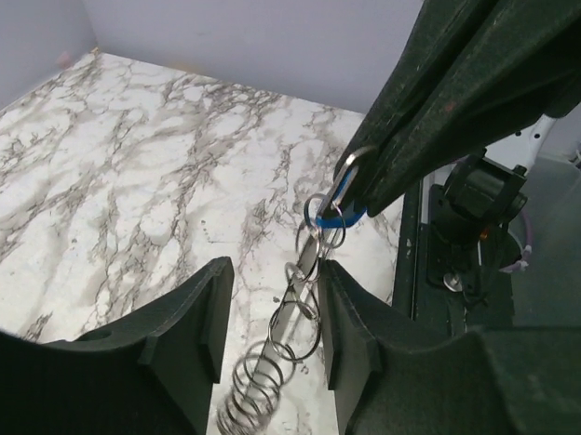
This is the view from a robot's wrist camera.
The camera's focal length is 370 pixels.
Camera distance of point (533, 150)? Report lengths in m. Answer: About 0.397 metres.
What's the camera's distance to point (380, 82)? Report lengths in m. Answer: About 0.712 metres.
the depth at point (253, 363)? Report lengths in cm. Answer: About 39.3 centimetres.
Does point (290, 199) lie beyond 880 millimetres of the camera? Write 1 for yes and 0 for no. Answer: 0
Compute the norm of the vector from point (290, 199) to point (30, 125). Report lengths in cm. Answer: About 46.8 centimetres.
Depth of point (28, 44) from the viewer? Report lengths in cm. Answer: About 66.7 centimetres.
